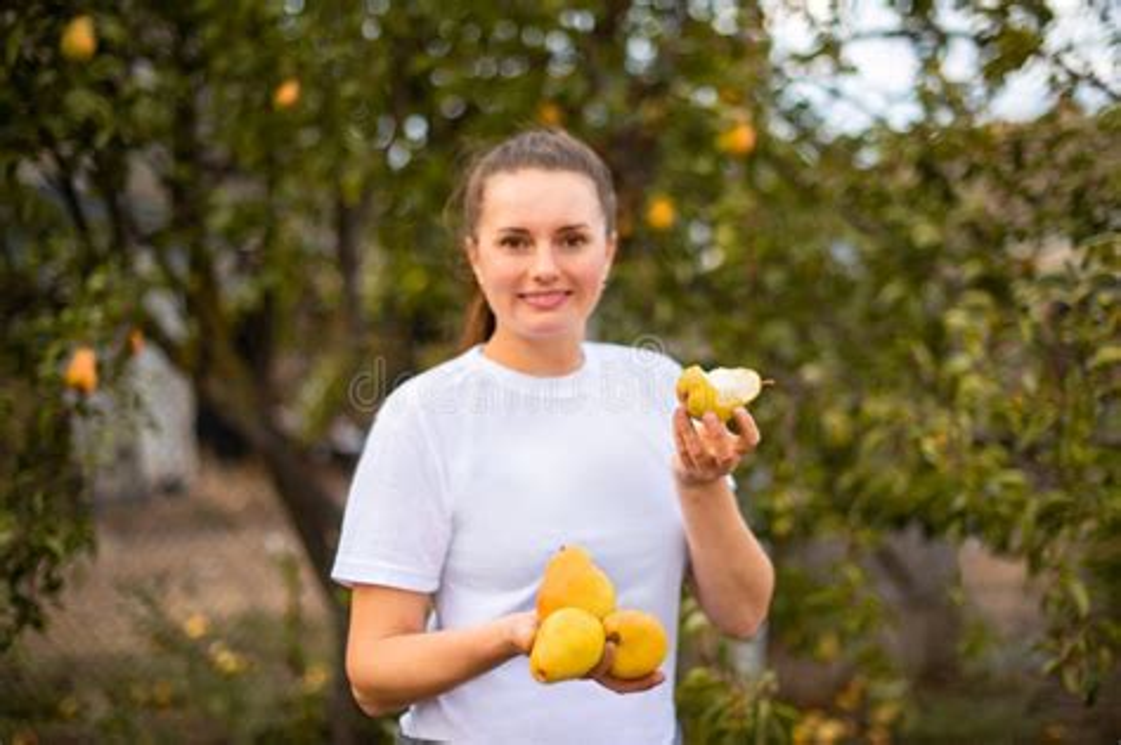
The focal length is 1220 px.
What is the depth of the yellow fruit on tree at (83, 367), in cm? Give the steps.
Endpoints: (82, 346), (82, 393)
Physical size: about 8.4 cm
Size in pixels = 393 - 346 = 47 px
Depth = focal length * physical size / size in pixels = 1220 * 8.4 / 47 = 218.0 cm
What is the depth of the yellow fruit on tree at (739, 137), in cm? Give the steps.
Endpoints: (718, 137), (756, 137)
Physical size: about 7.8 cm
Size in pixels = 756 - 718 = 38 px
Depth = focal length * physical size / size in pixels = 1220 * 7.8 / 38 = 250.4 cm
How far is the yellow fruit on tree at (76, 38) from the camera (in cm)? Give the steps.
Endpoints: (80, 15), (80, 61)
Physical size: about 8.4 cm
Size in pixels = 61 - 15 = 46 px
Depth = focal length * physical size / size in pixels = 1220 * 8.4 / 46 = 222.8 cm
